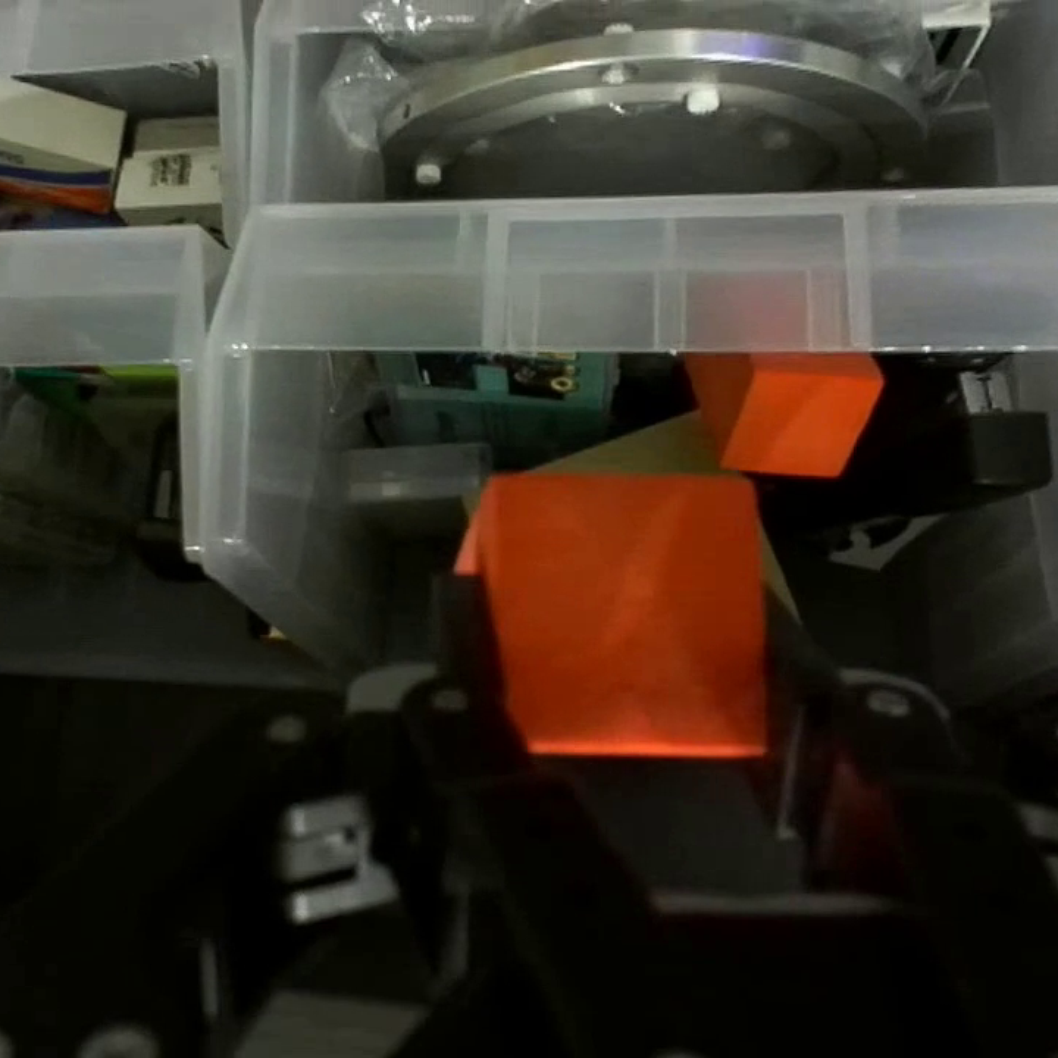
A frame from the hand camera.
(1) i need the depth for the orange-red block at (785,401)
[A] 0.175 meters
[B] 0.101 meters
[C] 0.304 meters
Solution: C
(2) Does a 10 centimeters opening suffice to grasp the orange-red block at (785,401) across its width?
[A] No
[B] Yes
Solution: B
